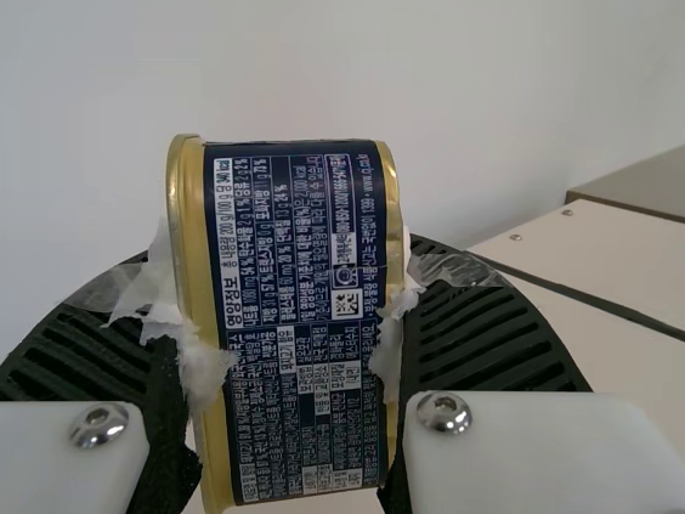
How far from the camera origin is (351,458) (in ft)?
0.362

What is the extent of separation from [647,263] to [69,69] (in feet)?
1.845

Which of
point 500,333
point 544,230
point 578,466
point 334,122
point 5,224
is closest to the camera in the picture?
point 578,466

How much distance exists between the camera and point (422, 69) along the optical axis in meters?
0.442

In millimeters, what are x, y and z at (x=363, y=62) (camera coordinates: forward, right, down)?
(401, 18, -167)

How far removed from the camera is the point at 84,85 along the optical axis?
284mm

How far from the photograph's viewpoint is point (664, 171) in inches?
28.74

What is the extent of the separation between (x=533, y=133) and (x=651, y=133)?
30.5 cm

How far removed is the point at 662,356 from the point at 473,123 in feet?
0.938

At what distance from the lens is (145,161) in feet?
1.053

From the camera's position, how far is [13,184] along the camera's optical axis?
27.6cm

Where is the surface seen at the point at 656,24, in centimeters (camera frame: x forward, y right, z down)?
(64.3, 43.3, -32.0)

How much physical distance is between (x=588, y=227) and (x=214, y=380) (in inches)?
23.74

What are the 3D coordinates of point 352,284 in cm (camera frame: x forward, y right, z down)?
(10.0, 0.2, 0.6)

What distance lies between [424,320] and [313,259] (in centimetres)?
2.6

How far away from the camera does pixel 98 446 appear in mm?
63

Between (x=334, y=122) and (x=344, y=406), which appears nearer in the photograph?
(x=344, y=406)

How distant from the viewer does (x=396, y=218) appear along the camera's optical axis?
0.328 ft

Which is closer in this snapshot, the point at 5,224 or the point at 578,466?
the point at 578,466

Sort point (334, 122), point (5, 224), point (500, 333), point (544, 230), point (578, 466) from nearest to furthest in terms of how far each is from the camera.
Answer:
point (578, 466)
point (500, 333)
point (5, 224)
point (334, 122)
point (544, 230)

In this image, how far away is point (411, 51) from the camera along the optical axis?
42.6 cm

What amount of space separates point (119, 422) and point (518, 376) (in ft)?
0.208

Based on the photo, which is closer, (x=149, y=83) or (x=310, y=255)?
(x=310, y=255)
